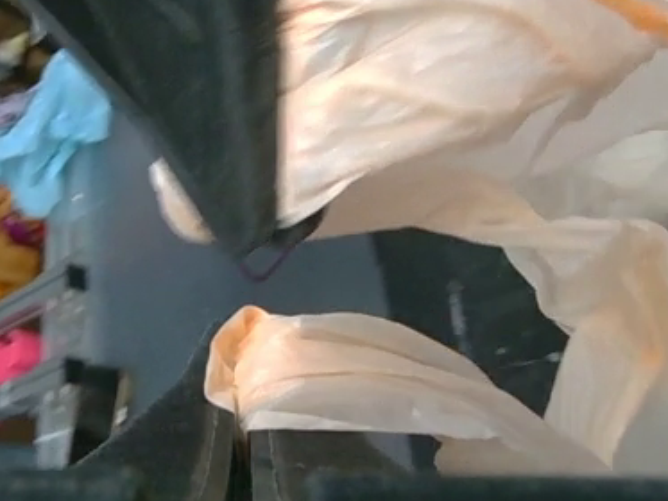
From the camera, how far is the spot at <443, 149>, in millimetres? 115 mm
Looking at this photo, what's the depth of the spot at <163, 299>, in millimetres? 759 mm
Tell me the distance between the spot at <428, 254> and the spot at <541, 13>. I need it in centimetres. 47 cm
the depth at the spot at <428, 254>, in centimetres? 58 cm
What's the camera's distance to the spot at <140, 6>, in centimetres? 12 cm
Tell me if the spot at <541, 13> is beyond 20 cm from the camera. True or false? false
